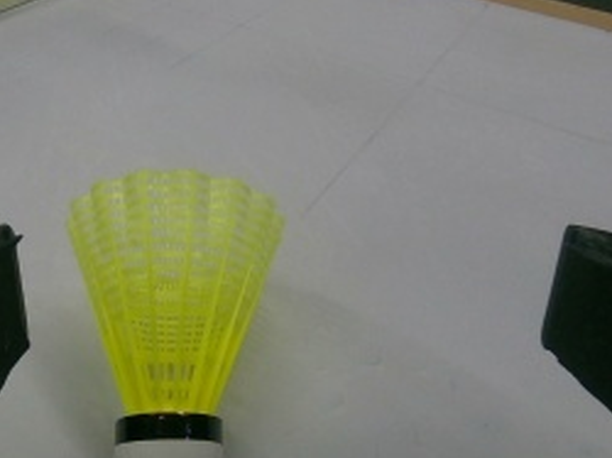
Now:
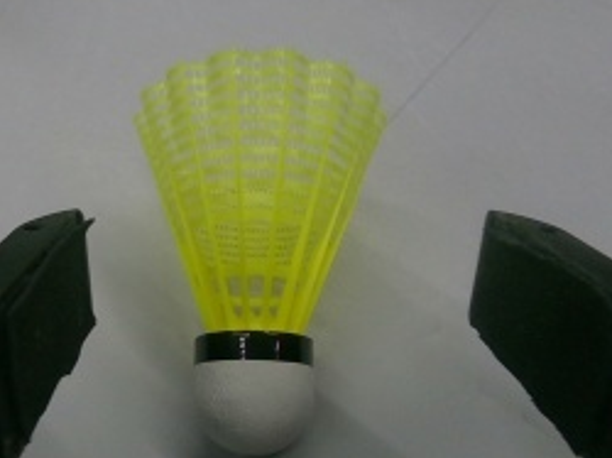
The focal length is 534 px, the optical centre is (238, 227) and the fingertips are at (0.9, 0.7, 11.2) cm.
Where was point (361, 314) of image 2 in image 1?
[274, 392]
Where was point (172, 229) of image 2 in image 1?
[97, 322]
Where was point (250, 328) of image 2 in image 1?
[164, 409]
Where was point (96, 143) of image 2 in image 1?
[38, 239]
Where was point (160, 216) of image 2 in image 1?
[88, 310]
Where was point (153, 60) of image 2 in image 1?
[96, 158]
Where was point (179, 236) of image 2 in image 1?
[103, 329]
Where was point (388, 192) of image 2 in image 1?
[300, 279]
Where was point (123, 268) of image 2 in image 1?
[59, 355]
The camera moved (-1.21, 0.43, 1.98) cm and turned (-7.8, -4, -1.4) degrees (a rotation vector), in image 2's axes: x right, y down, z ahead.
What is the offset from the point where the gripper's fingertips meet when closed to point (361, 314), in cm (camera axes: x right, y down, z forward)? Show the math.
Same point in image 1: (274, 392)
Lens distortion: small
Corrected for the turn = (274, 392) rotated by (7.8, 4, 1.4) degrees = (307, 317)
Disparity in x = 307 - 361 = -54 px
Pixels from centre = 307 - 238 = 69 px
Depth = (focal length × move right - pixels from centre × move ahead) / disparity = (534 × (-1.21) - 69 × 1.98) / (-54) = (-646.14 - 136.62) / (-54) = -782.76 / (-54) = 14.5 cm
Right of the camera = (x - centre x) × depth / focal length = (361 - 238) × 14.5 / 534 = 3.3 cm
Down from the camera = (y - centre y) × depth / focal length = (314 - 227) × 14.5 / 534 = 2.4 cm
Offset = (right, down, depth) - fingertips = (3.3, 2.4, 14.5) - (0.9, 0.7, 11.2) = (2.4, 1.7, 3.3) cm
If I closed now, would that point be between the fingertips? no
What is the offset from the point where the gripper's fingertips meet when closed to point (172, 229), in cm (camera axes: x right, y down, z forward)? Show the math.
Same point in image 1: (97, 322)
Lens distortion: small
Corrected for the turn = (97, 322) rotated by (7.8, 4, 1.4) degrees = (137, 245)
Disparity in x = 137 - 172 = -35 px
Pixels from centre = 137 - 238 = -101 px
Depth = (focal length × move right - pixels from centre × move ahead) / disparity = (534 × (-1.21) - (-101) × 1.98) / (-35) = (-646.14 - (-199.98)) / (-35) = -446.16 / (-35) = 12.7 cm
Right of the camera = (x - centre x) × depth / focal length = (172 - 238) × 12.7 / 534 = -1.6 cm
Down from the camera = (y - centre y) × depth / focal length = (229 - 227) × 12.7 / 534 = 0.0 cm
Offset = (right, down, depth) - fingertips = (-1.6, 0.0, 12.7) - (0.9, 0.7, 11.2) = (-2.5, -0.7, 1.5) cm
If I closed now, would that point be between the fingertips? no
